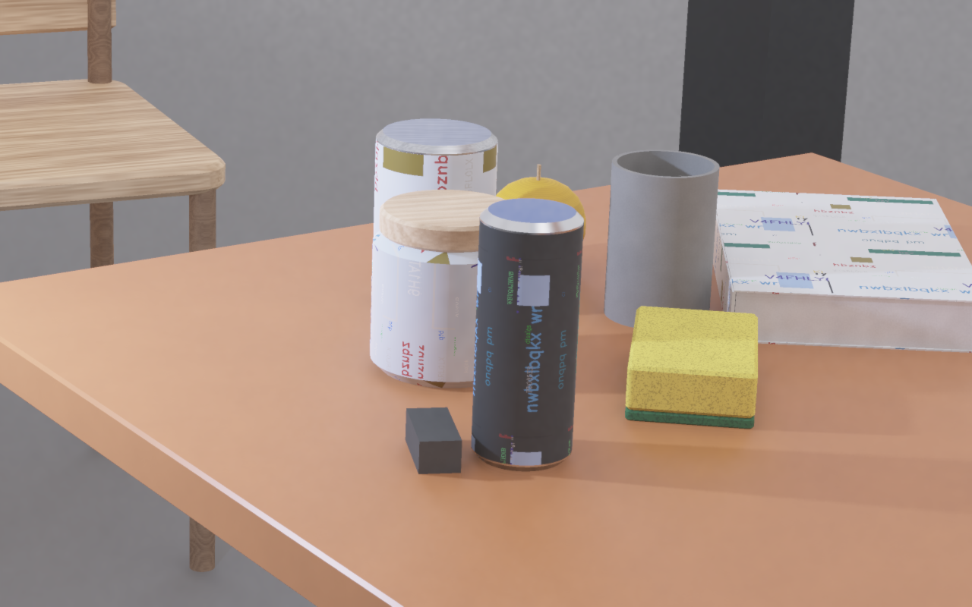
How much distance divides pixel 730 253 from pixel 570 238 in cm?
32.4

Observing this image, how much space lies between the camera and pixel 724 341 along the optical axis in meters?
1.39

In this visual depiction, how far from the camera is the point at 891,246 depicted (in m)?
1.57

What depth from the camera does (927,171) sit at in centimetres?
443.1

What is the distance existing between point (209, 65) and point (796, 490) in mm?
3869

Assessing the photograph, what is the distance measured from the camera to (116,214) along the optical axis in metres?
3.99

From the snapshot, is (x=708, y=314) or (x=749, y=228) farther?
(x=749, y=228)

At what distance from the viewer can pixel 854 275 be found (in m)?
1.51

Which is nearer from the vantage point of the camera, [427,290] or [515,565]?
[515,565]

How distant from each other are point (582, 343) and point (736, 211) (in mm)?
216

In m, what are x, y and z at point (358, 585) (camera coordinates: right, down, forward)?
(-0.059, 0.131, 1.142)

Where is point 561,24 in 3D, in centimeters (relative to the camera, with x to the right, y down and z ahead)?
(17.0, -62.6, 553.5)

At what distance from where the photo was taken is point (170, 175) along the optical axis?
2534mm

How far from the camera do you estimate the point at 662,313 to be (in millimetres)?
1428

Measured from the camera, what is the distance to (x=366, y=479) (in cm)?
125.7

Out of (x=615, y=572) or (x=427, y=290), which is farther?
(x=427, y=290)

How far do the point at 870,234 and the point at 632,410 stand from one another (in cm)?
31.6
